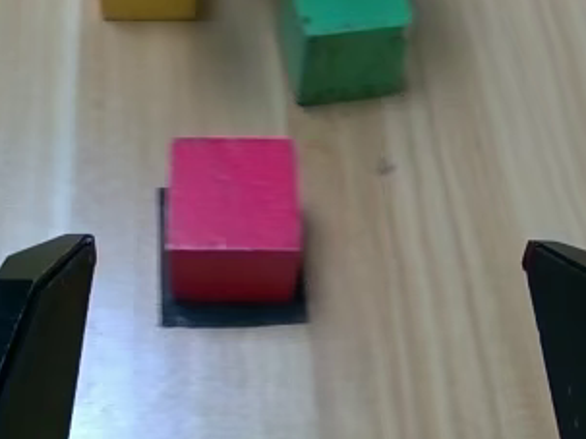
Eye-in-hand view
The real width of the red block at (233, 200) is roughly 0.04 m.
Comparing the green block at (345, 14) and the red block at (233, 200), the smaller distance from the camera belongs to the red block.
The distance separating the green block at (345, 14) and the red block at (233, 200) is roughly 0.09 m.
